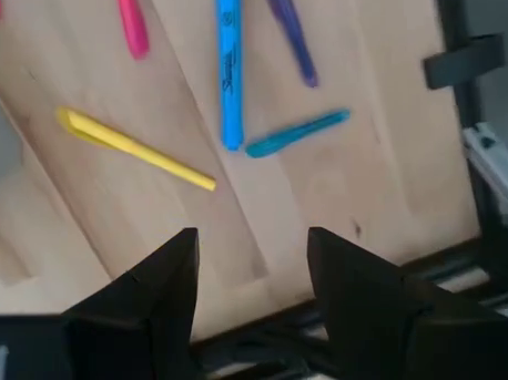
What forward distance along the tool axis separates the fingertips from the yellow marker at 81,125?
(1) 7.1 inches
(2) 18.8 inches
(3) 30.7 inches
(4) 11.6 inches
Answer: 1
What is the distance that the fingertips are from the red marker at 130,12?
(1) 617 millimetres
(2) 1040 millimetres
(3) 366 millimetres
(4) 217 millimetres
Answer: 4
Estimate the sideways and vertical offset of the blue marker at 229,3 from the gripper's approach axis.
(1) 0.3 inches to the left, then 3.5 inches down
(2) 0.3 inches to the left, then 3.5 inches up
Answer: 2
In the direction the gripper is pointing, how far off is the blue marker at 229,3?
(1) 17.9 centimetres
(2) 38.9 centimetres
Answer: 1
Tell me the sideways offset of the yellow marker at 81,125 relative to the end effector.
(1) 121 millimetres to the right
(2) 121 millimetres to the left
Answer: 2
